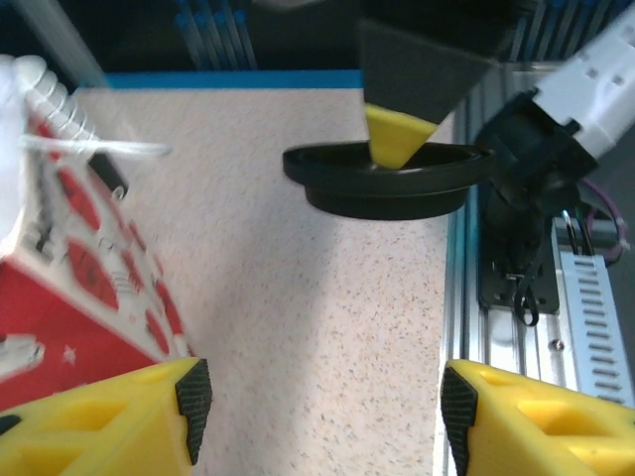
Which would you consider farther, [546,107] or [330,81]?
[330,81]

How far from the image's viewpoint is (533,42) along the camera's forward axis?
55.0cm

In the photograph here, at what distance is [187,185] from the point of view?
1.785 feet

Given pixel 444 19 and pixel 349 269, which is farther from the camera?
pixel 349 269

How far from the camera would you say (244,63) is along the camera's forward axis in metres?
0.692

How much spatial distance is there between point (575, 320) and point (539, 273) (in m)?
0.052

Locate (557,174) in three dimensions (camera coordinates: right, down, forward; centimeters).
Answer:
(18.7, -5.0, 29.9)

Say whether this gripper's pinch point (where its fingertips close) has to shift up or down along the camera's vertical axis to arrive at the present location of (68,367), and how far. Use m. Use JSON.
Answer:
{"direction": "down", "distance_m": 0.043}

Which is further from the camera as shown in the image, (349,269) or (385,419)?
(349,269)

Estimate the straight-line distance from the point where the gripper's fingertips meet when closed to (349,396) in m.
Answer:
0.280

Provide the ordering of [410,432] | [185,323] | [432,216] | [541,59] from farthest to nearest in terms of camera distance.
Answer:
[541,59] > [185,323] > [410,432] > [432,216]

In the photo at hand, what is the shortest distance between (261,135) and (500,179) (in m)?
0.367

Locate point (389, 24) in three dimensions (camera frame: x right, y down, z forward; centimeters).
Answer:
(3.0, -8.8, 15.9)

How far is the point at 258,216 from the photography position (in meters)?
0.490

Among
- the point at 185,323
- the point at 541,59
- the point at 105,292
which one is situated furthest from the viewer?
the point at 541,59

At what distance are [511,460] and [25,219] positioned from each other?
211mm

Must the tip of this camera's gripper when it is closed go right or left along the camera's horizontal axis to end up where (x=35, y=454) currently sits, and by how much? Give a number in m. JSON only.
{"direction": "left", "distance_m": 0.044}

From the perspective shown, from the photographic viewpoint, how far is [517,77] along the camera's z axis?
0.561 meters

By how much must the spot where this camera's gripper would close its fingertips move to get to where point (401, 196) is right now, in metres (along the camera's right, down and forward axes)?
(0.028, -0.048, 0.042)

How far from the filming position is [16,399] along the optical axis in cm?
22.5

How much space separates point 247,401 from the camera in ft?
1.187

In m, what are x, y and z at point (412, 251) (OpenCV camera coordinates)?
(0.104, 0.015, 0.426)

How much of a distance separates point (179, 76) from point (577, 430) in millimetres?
804

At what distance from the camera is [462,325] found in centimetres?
37.1

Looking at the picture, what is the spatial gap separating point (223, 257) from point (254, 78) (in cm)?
37.5

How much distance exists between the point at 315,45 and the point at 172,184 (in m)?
0.328

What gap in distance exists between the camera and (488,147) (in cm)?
32.8
